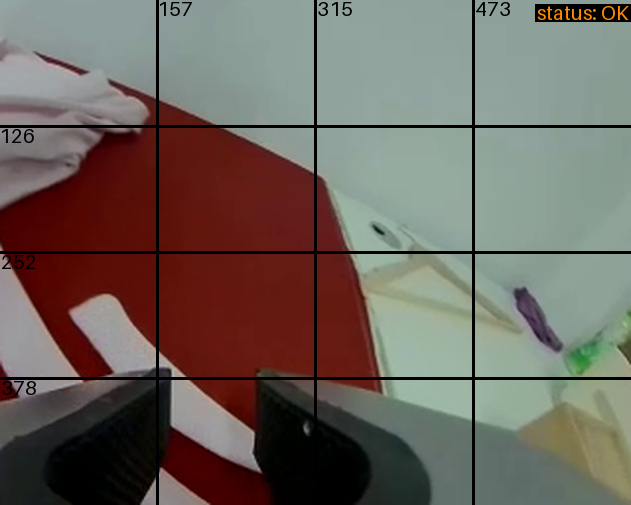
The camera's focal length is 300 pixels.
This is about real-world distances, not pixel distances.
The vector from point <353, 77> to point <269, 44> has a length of 6.2 inches.
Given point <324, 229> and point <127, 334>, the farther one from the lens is point <324, 229>.
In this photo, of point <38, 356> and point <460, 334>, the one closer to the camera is point <38, 356>.
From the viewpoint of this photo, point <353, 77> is 19.2 inches away.
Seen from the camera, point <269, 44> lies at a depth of 17.2 inches.
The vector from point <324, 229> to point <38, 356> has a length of 13.2 inches.
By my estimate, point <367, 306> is 12.3 inches from the camera.
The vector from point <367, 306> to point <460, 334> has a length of 6.7 inches.
